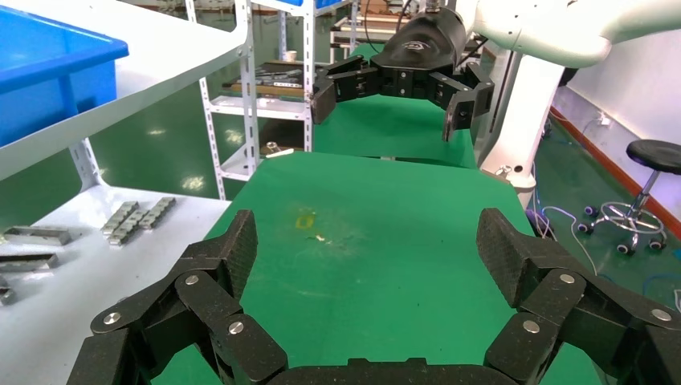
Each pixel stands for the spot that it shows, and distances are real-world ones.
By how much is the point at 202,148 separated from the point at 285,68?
130.7cm

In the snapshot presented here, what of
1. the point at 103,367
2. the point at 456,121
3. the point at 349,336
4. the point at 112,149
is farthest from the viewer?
the point at 112,149

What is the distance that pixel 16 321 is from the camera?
0.590m

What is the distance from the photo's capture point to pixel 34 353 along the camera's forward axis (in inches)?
21.45

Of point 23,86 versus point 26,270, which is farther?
point 26,270

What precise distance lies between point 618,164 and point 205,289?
373.9 cm

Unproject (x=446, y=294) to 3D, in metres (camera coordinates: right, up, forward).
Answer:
(0.162, -0.151, 0.535)

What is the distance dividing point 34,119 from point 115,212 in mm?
602

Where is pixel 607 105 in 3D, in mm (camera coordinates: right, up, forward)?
(2455, 844, 3191)

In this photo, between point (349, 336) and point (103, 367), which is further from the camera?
point (349, 336)

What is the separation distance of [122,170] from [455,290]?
2.674 metres

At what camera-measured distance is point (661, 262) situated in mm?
2100

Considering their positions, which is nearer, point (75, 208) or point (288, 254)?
point (288, 254)

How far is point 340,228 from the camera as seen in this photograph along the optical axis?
25.76 inches

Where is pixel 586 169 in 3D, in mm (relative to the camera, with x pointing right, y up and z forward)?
(2148, 239, 3033)

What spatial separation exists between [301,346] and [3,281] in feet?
1.993

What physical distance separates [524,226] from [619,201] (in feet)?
8.493

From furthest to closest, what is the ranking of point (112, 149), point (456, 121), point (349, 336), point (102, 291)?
point (112, 149)
point (102, 291)
point (349, 336)
point (456, 121)

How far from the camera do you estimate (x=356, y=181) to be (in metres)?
0.806

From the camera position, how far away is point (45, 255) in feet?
2.269

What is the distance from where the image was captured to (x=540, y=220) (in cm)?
235.0

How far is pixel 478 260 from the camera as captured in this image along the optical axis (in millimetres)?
605

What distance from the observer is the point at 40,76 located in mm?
286
